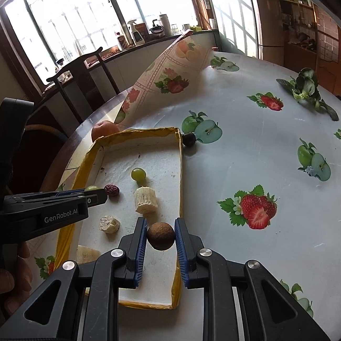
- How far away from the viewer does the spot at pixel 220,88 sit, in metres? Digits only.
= 0.361
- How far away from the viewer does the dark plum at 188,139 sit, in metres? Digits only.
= 0.304
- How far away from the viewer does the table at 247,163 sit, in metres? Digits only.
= 0.265
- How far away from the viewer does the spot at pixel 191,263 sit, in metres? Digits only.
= 0.069
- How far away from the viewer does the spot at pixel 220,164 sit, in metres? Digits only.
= 0.277
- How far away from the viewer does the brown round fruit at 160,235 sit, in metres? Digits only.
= 0.103
